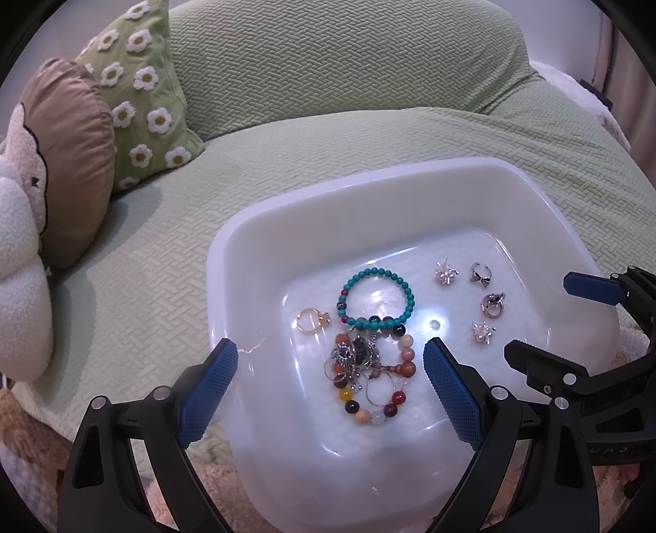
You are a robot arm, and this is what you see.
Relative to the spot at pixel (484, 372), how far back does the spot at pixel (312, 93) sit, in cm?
20.3 centimeters
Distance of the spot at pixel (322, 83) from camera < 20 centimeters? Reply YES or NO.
NO
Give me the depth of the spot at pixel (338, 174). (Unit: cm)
27.9 centimeters
